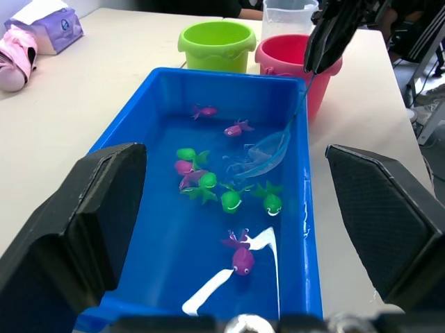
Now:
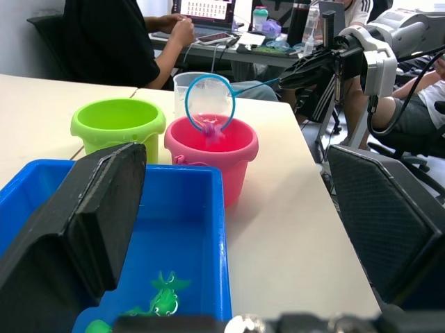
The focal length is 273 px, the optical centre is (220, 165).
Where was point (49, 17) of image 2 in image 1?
out of view
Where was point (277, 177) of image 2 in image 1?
[356, 100]
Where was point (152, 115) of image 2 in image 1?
[245, 34]
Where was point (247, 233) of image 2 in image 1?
[322, 141]
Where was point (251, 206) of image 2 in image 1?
[327, 121]
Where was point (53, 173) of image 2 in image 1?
[169, 79]
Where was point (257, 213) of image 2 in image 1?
[333, 127]
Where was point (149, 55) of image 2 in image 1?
out of view
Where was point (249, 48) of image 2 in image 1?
out of view
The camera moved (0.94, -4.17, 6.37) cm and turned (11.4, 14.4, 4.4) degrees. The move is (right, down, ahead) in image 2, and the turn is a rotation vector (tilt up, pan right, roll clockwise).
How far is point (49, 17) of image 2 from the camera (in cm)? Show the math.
Same point in image 1: out of view, so can't triangulate
Estimated depth ≈ 81.2 cm
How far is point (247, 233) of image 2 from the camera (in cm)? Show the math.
Same point in image 1: (322, 141)
Lens distortion: small
Corrected for the turn = (322, 141) rotated by (-11.4, -14.4, -4.4) degrees = (249, 191)
Parallax in y = 191 - 233 = -42 px
Pixels from centre = 191 - 165 = 26 px
Depth = (focal length × move down - pixels from centre × move ahead) / parallax = (273 × (-4.17) - 26 × 6.37) / (-42) = (-1138.41 - 165.62) / (-42) = -1304.03 / (-42) = 31.0 cm
